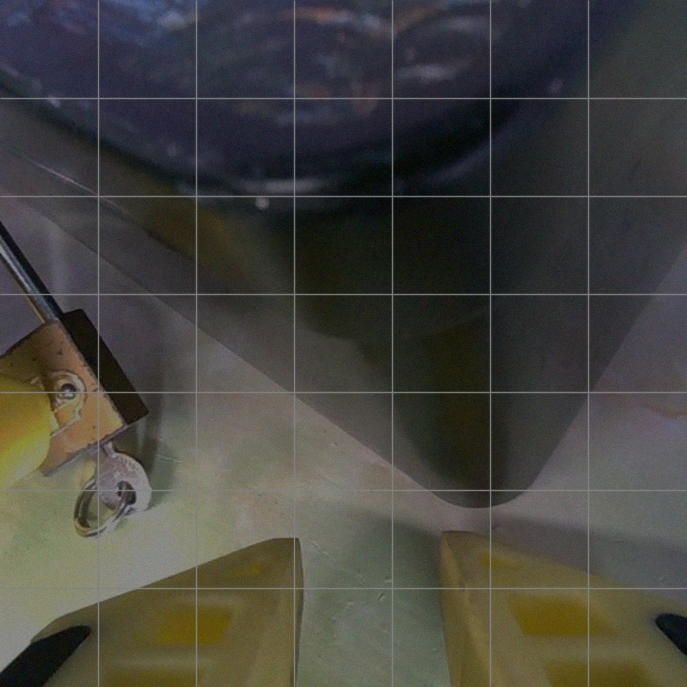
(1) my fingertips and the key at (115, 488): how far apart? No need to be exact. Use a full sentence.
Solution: Measured at the fingertips, my distance to the key at (115, 488) is 0.06 m.
